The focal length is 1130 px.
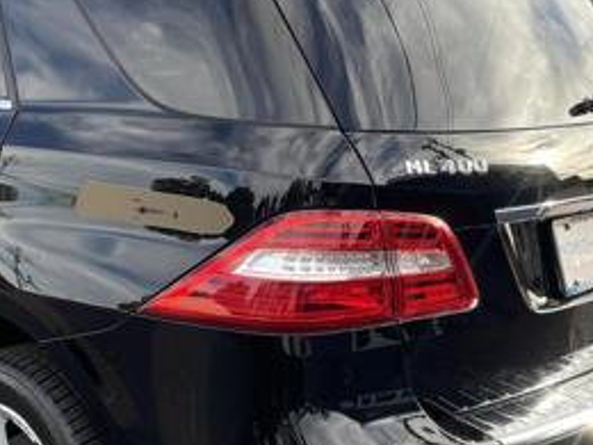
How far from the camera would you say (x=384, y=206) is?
2.25 meters

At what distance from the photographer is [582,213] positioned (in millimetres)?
2667

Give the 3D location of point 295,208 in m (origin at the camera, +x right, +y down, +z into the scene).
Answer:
(0.00, -0.03, 2.22)

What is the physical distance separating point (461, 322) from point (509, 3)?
2.88 ft

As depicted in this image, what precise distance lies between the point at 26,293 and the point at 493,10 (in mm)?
1279

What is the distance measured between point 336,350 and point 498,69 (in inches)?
32.6

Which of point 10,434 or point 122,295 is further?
point 10,434

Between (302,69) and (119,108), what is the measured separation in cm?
45

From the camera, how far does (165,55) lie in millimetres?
2501

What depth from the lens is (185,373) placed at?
2254mm

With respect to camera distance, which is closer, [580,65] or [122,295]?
[122,295]

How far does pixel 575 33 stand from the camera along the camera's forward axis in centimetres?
300

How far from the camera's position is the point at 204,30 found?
8.10ft

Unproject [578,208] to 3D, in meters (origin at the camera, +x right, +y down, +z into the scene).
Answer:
(0.63, -0.03, 2.64)

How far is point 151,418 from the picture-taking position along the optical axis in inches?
91.2

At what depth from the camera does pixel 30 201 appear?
2.57 m

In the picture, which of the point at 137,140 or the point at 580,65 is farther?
the point at 580,65

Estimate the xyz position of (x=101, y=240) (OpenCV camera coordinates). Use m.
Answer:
(-0.42, 0.04, 2.42)

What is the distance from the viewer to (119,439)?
7.83 ft

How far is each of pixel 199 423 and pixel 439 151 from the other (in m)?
0.73

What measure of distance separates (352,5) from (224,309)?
71 centimetres
